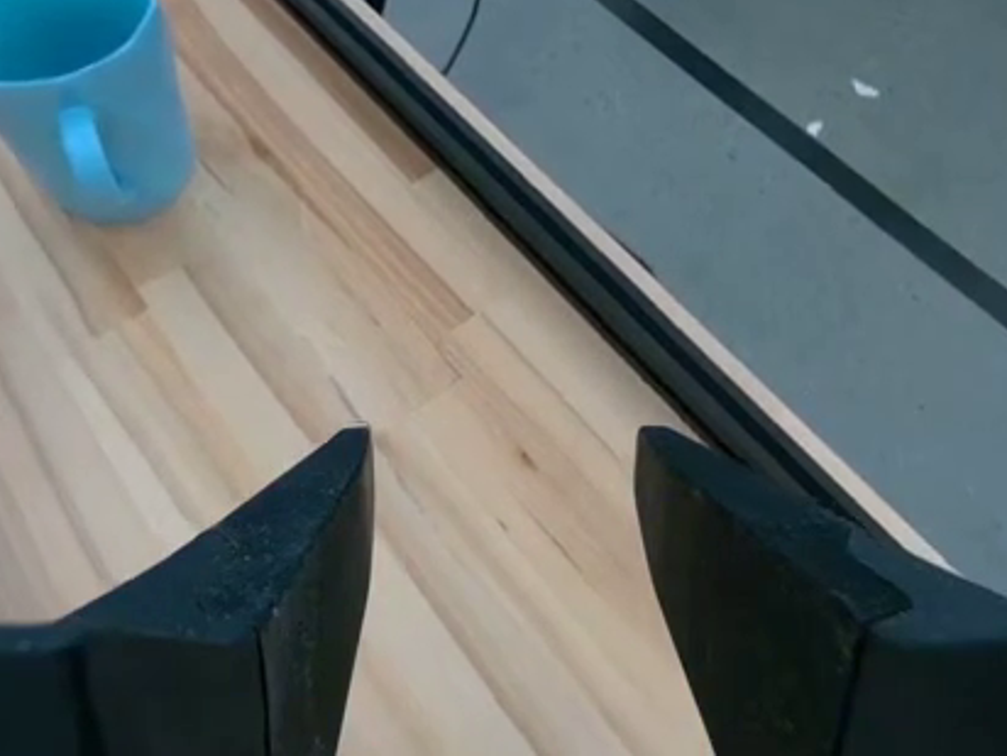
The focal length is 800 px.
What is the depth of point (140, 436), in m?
0.33
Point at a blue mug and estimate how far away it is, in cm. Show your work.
Location: (45, 20)
Endpoints: (6, 139), (160, 7)
Span in the image = √((160 − 6)² + (139 − 7)²) = 203 px
Actual span ≈ 8.4 cm
Depth = focal length × actual span / span in the image = 800 × 8.4 / 203 = 33.1 cm
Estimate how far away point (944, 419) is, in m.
1.30
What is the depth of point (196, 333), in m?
0.35
